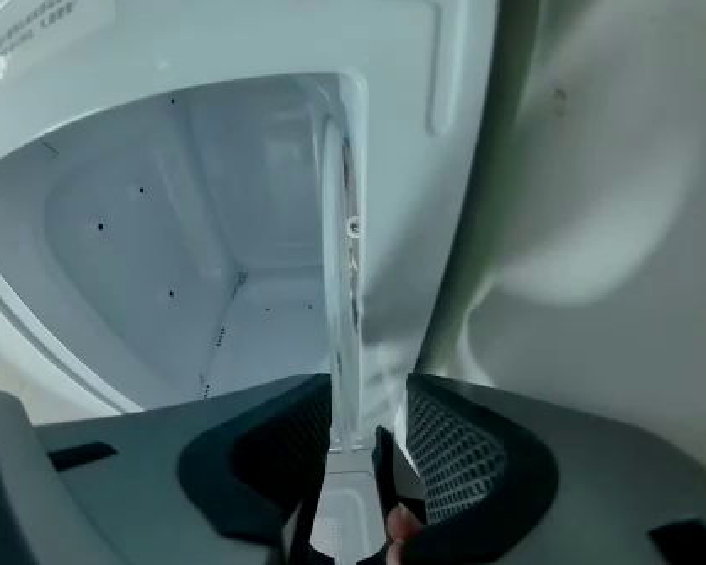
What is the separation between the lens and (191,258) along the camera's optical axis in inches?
11.74

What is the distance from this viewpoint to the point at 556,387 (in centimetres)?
6.5

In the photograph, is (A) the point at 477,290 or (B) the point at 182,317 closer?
(A) the point at 477,290

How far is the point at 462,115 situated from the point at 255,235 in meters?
0.352

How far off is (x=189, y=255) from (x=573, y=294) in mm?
360

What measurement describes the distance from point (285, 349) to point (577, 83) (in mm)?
363

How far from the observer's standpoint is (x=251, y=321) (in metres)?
0.361

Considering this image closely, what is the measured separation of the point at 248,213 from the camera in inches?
13.17

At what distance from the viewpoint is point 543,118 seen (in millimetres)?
53

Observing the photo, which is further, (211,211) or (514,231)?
(211,211)

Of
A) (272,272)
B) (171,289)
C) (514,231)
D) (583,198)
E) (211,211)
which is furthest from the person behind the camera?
(272,272)

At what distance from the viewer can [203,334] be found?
30.6cm

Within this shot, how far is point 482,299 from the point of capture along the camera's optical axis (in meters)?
0.104

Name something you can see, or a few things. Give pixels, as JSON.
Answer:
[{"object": "plate", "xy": [341, 295]}]

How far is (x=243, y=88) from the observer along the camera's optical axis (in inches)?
8.43

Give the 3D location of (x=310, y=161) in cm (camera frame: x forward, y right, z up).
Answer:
(29.3, -5.4, 14.9)

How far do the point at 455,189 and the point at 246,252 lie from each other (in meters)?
0.375

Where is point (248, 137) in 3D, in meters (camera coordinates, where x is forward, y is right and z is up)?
(0.257, -0.123, 0.164)
